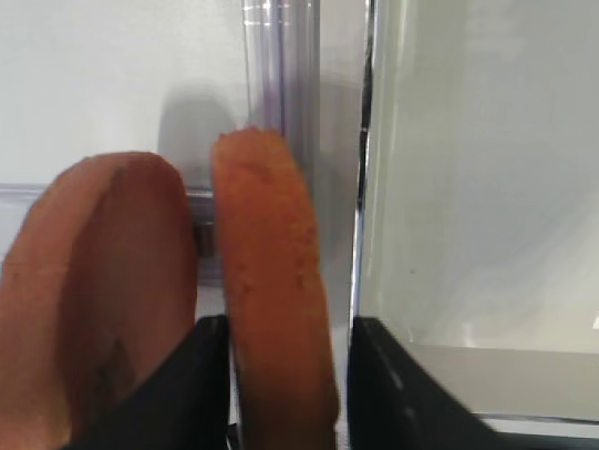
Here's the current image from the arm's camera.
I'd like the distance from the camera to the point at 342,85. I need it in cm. 16.4 centimeters.
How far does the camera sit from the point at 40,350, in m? 0.098 meters.
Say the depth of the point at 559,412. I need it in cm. 19.1 centimeters.
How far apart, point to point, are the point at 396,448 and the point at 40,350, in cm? 6.4 centimeters.
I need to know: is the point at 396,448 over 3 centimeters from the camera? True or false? True.
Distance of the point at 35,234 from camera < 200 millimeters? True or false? True.
